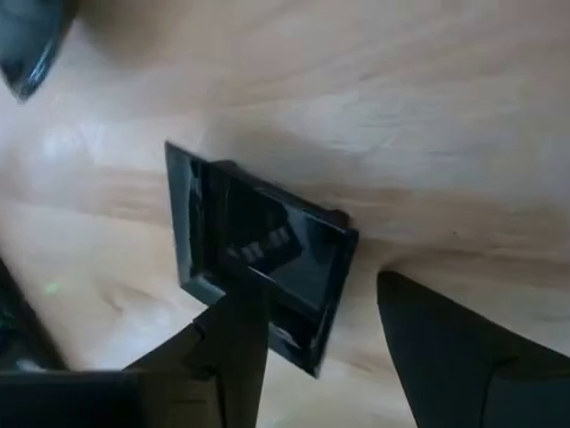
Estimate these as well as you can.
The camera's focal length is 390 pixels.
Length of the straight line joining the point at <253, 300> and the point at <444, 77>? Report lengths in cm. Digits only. 6.0
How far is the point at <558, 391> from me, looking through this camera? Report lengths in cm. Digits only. 4.4
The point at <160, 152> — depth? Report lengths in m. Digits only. 0.137
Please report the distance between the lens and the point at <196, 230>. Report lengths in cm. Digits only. 13.3
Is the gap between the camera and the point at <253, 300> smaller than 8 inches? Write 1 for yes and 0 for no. 1
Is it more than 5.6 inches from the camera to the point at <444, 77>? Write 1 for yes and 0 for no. 0
